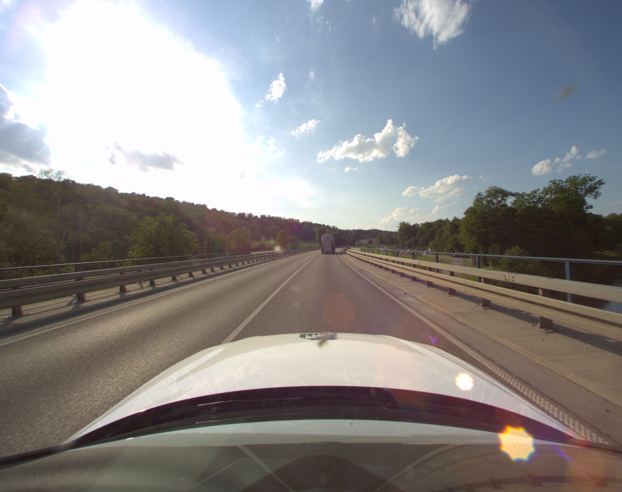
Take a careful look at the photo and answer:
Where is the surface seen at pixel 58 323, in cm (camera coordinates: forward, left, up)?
(488, 538, -162)

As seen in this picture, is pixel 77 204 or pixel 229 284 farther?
pixel 77 204

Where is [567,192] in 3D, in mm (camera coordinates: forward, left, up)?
(65961, -71573, 14679)

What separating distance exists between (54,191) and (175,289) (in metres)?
41.2

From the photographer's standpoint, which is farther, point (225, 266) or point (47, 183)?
point (47, 183)

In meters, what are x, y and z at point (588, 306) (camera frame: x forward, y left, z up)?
(2.85, -3.35, -0.75)

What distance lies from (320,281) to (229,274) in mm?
5915

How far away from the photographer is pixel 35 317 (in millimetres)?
5038

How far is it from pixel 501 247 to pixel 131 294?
67.9 m

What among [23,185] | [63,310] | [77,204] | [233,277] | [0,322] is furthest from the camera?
[77,204]

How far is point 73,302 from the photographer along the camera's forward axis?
250 inches

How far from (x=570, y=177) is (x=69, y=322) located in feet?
324

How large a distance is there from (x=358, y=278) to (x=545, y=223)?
258 feet

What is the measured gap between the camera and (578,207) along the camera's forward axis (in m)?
60.0

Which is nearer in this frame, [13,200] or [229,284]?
[229,284]

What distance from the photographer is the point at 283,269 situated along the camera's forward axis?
15.6 m

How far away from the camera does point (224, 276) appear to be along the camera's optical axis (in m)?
12.2

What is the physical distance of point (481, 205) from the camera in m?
63.1

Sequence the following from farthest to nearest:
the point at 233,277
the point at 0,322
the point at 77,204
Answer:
the point at 77,204 > the point at 233,277 > the point at 0,322

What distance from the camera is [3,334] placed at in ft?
13.9

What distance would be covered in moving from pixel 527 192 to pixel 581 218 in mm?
13577

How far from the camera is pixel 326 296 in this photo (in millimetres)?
7116

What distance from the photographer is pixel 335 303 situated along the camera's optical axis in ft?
20.6
